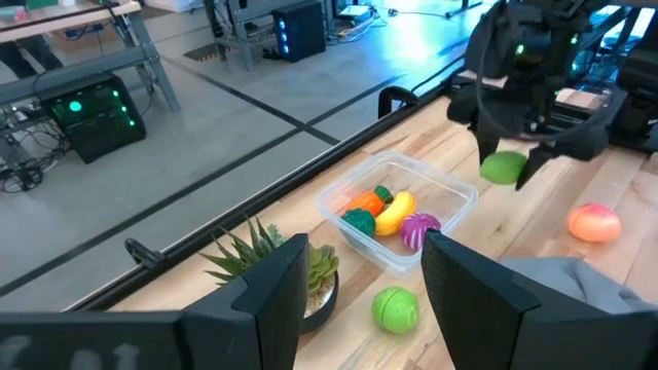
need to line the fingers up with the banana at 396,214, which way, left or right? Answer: Going by the photo, right.
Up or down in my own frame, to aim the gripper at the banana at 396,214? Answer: You'd move down.
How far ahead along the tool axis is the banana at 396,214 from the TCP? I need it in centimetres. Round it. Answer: 34 centimetres from the fingertips.
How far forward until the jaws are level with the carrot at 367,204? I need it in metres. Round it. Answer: Around 0.35 metres to go.
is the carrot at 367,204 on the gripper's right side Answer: Yes
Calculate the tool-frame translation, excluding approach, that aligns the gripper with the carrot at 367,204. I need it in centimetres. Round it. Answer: Shift 4 centimetres right and 13 centimetres down.
